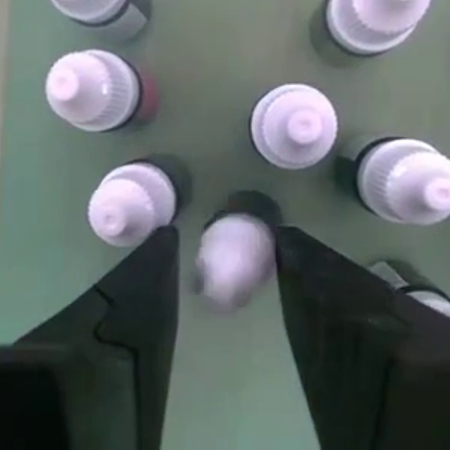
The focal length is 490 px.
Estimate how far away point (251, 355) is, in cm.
14.3
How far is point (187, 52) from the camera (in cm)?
13.5
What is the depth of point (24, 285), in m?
0.149
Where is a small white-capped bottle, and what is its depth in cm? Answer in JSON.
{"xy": [294, 124], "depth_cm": 9.2}
